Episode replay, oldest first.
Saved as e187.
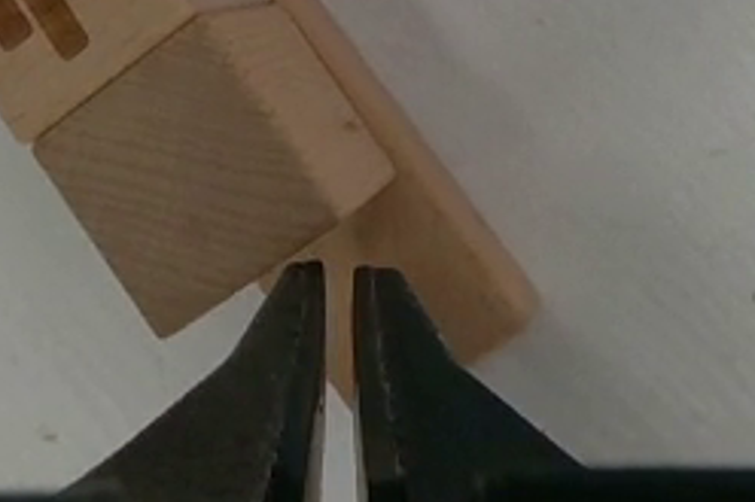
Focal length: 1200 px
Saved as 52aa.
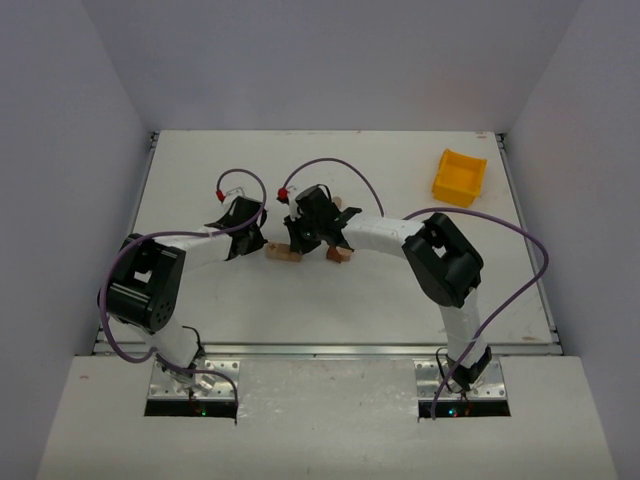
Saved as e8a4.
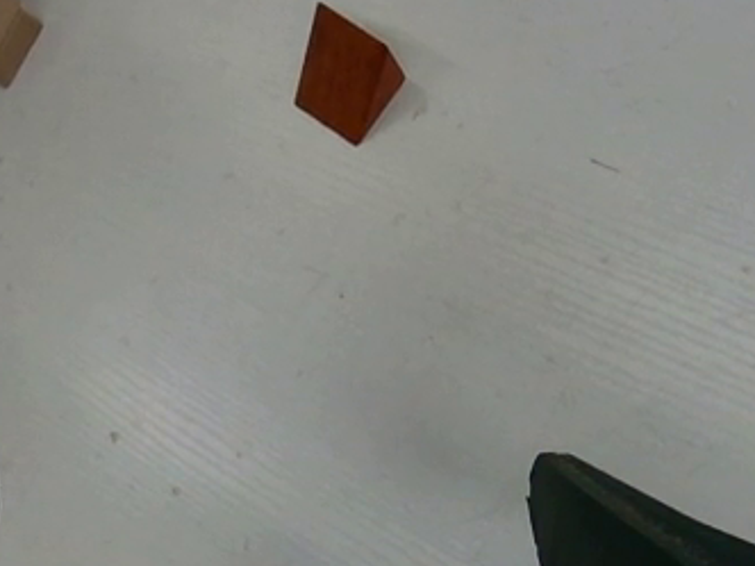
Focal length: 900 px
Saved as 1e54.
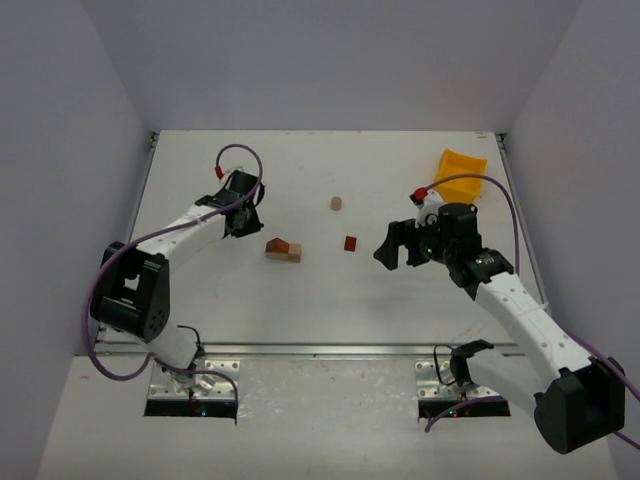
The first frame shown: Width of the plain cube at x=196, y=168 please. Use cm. 4 cm
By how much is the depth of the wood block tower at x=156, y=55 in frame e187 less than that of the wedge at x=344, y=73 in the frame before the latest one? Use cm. 15 cm
